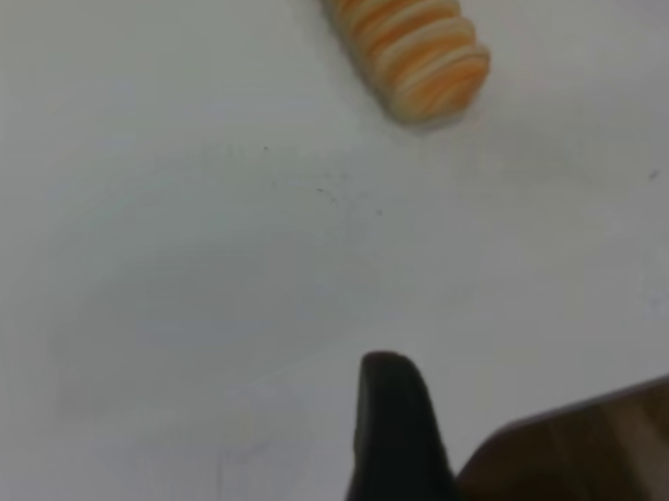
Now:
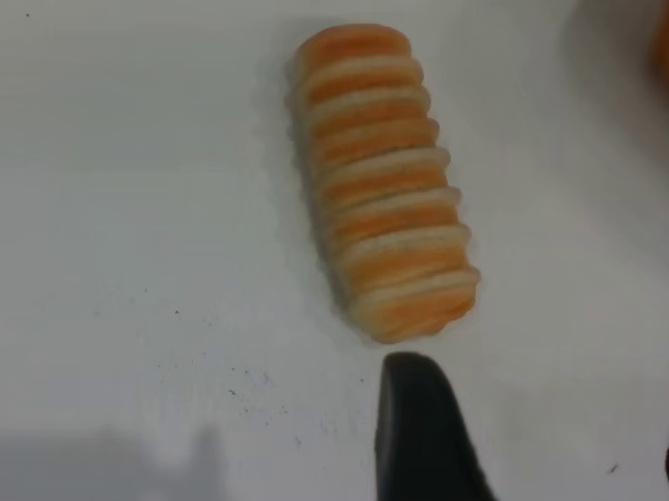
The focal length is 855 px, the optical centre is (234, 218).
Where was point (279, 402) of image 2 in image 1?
[363, 186]
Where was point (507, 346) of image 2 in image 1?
[532, 112]
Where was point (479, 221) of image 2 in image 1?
[488, 39]
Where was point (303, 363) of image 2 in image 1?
[375, 159]
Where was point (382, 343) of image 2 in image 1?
[428, 124]
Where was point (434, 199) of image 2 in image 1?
[433, 3]
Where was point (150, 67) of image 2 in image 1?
[216, 7]
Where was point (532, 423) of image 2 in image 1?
[567, 157]
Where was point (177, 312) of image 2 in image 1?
[274, 149]
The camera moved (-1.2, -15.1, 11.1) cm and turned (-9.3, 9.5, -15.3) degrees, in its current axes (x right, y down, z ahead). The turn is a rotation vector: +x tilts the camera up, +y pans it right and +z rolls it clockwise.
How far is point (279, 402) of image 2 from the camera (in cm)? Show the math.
Same point in image 1: (363, 186)
Lens distortion: small
Corrected for the turn = (363, 186) rotated by (9.3, -9.5, 15.3) degrees = (245, 64)
Parallax in y = 64 - 402 = -338 px
Pixels from centre = 64 - 218 = -154 px
Depth = (focal length × move down - pixels from centre × move ahead) / parallax = (855 × (-15.1) - (-154) × 11.1) / (-338) = (-12910.5 - (-1709.4)) / (-338) = -11201.1 / (-338) = 33.1 cm
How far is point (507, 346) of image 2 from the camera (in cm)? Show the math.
Same point in image 1: (532, 112)
Lens distortion: small
Corrected for the turn = (532, 112) rotated by (9.3, -9.5, 15.3) degrees = (422, 40)
Parallax in y = 40 - 346 = -306 px
Pixels from centre = 40 - 218 = -178 px
Depth = (focal length × move down - pixels from centre × move ahead) / parallax = (855 × (-15.1) - (-178) × 11.1) / (-306) = (-12910.5 - (-1975.8)) / (-306) = -10934.7 / (-306) = 35.7 cm
